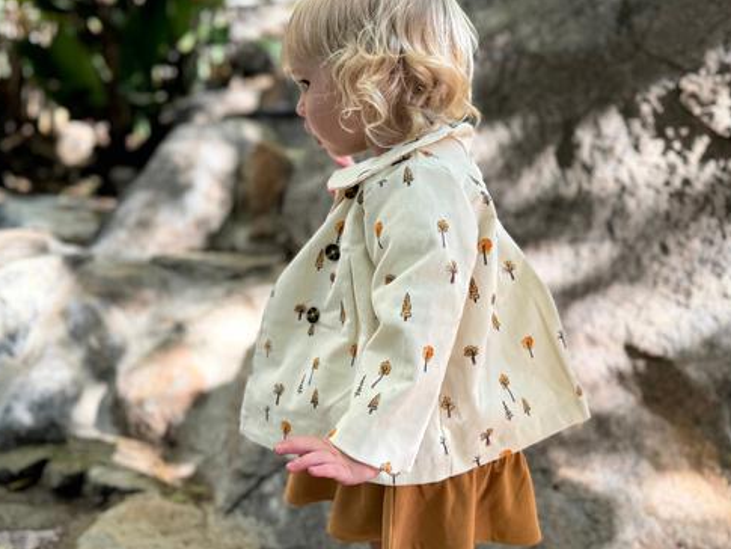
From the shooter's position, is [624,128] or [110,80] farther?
[110,80]

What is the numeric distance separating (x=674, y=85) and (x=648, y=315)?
607 mm

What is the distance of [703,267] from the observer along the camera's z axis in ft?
7.45

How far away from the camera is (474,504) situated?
1.59 m

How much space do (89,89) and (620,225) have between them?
3537 mm

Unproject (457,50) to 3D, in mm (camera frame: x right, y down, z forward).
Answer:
(152, -370, 1488)

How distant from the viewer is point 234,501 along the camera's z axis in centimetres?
241

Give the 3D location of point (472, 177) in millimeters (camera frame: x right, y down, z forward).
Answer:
(178, -162, 1504)

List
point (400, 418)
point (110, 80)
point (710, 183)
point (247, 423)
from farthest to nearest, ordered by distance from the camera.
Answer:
1. point (110, 80)
2. point (710, 183)
3. point (247, 423)
4. point (400, 418)

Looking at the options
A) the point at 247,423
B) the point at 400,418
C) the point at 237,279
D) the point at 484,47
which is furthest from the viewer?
the point at 237,279

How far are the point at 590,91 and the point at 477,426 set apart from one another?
1332 mm

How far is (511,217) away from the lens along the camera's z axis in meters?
2.57

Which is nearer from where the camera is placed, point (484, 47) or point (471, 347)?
point (471, 347)

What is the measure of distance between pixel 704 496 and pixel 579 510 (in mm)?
296

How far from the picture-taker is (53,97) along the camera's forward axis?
5.03 metres

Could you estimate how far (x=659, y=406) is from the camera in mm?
2300

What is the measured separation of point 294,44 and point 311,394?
0.59 m

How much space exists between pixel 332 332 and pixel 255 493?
1.00 m

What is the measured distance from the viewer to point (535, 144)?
2.59 m

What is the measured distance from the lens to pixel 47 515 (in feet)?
7.77

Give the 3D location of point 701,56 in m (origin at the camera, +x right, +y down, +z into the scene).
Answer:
(0.87, -0.56, 2.35)

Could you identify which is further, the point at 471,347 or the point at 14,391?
the point at 14,391

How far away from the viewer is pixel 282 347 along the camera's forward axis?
5.37ft
